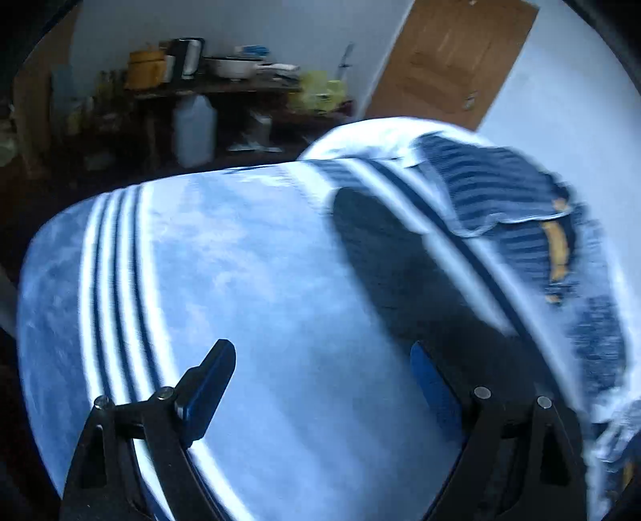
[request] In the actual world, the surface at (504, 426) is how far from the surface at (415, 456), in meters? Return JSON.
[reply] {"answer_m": 0.171}
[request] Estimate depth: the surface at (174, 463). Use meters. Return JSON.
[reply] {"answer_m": 0.039}
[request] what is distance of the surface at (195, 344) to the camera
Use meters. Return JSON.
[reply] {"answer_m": 0.180}
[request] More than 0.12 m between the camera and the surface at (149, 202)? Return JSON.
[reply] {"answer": true}
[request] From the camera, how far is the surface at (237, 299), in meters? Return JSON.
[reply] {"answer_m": 0.219}
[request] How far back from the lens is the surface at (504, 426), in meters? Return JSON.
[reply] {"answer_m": 0.049}
